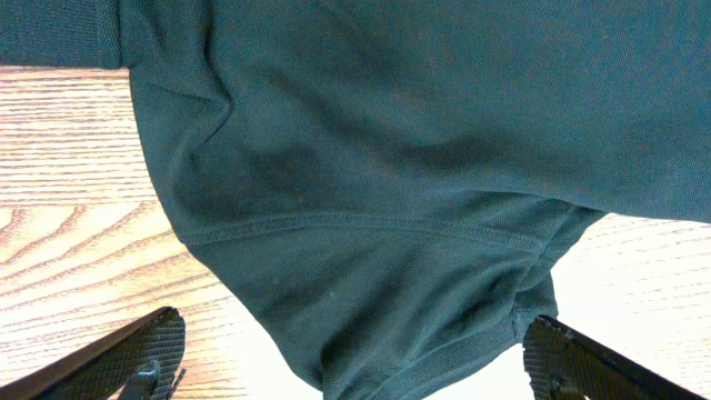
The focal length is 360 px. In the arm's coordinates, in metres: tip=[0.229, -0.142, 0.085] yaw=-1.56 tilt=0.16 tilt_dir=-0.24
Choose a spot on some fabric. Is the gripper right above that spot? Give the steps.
Fabric: pixel (396, 143)
Going straight down, the gripper lands at: (348, 213)
Error right in the image ≈ 0.023 m
Error up in the image ≈ 0.035 m
Image right, in the arm's axes = (cos(yaw), sin(yaw)) = (cos(-1.56), sin(-1.56)) = (0.011, -1.000)
Image up, in the arm's axes = (-sin(yaw), cos(yaw)) = (1.000, 0.011)
Move = error right · image right + error up · image up = 0.023 · (0.011, -1.000) + 0.035 · (1.000, 0.011) = (0.035, -0.023) m
Target = tip + move = (0.229, -0.142) + (0.035, -0.023) = (0.264, -0.165) m
Distance to move = √(0.035² + (-0.023)²) = 0.042 m
Lined up (within 0.02 m)? 0.042 ≥ 0.02, so no
